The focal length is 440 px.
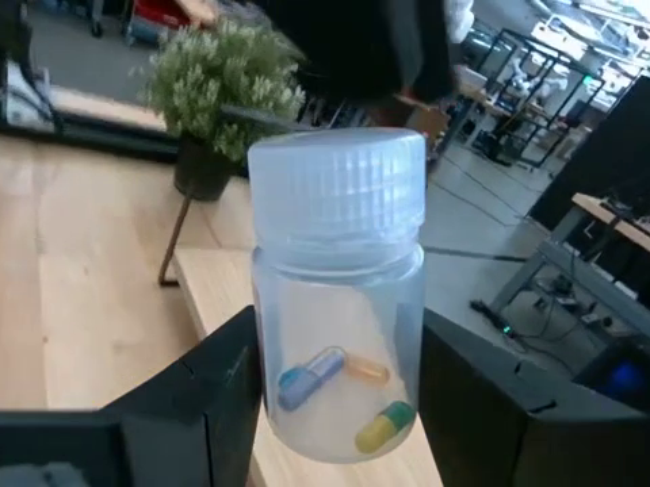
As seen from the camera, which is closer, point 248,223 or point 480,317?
point 248,223

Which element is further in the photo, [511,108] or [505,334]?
[511,108]

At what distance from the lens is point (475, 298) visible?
2.739 m

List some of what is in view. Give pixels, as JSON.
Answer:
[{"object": "clear bottle", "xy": [337, 292]}]

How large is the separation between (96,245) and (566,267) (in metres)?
2.428

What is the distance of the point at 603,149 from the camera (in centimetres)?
362.1

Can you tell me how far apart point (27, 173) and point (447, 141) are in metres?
3.551

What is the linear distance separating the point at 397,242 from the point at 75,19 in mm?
4436

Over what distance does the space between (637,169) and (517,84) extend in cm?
195.5

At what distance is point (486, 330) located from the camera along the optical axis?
2472 mm

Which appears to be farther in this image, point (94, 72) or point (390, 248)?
point (94, 72)

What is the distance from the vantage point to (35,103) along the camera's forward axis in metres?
0.498

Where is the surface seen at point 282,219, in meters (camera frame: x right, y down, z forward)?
(-0.008, -0.004, 0.075)

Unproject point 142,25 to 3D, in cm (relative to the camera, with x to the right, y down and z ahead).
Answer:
(-151.3, -181.6, 349.6)

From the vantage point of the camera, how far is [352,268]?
0.255 feet

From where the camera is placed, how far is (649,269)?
8.478ft

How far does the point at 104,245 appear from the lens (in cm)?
40.7

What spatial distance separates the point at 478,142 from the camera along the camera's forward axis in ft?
17.421
